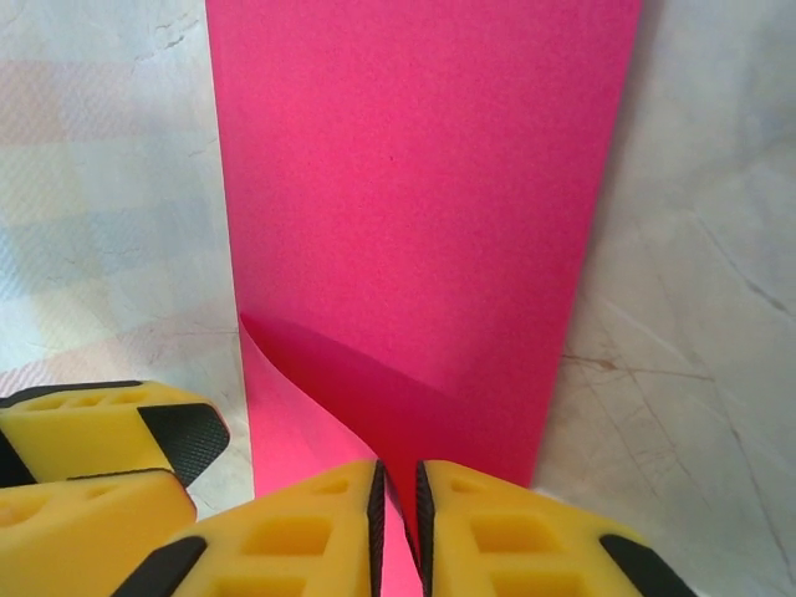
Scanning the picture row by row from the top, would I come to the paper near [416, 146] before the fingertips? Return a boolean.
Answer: True
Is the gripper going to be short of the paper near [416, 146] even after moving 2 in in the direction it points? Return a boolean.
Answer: False
